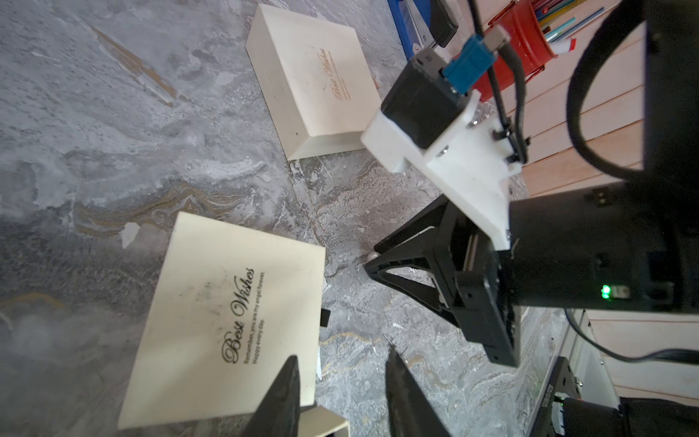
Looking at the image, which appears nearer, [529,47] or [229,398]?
[229,398]

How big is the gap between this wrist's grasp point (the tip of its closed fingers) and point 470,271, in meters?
0.071

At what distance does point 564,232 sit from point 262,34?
21.0 centimetres

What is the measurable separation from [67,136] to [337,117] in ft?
0.485

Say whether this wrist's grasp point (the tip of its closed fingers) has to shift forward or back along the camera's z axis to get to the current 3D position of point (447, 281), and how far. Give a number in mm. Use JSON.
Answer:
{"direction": "forward", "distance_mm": 41}

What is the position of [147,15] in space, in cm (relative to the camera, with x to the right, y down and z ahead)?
(-12.3, -12.3, 15.4)

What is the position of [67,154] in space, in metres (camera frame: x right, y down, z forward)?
(-0.135, -0.032, 0.119)

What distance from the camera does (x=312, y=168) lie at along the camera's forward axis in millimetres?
200

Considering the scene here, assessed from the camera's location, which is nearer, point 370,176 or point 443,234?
point 443,234

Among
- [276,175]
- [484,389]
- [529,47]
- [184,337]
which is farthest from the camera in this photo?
[529,47]

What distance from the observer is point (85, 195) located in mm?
120

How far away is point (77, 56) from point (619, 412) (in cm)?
59.7

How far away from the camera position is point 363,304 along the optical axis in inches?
7.85

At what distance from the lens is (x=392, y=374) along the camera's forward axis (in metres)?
0.080

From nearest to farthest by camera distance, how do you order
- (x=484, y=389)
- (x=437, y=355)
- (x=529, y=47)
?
(x=437, y=355) < (x=484, y=389) < (x=529, y=47)

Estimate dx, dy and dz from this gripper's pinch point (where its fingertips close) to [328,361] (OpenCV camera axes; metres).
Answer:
(-0.010, 0.040, 0.077)

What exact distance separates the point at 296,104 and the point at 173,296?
12.4 centimetres

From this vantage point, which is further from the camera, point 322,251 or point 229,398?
point 322,251

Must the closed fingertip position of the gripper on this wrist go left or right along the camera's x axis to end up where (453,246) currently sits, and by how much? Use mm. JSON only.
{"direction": "right", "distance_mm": 62}

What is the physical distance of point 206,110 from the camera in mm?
162

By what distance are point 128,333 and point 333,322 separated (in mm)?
116

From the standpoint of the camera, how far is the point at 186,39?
0.540 feet

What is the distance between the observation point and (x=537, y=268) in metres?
0.118

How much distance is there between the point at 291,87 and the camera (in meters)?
0.162

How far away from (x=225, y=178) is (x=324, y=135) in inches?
2.79

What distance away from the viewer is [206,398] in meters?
0.101

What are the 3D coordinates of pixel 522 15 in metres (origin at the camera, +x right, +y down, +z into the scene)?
(0.236, -0.256, 0.322)
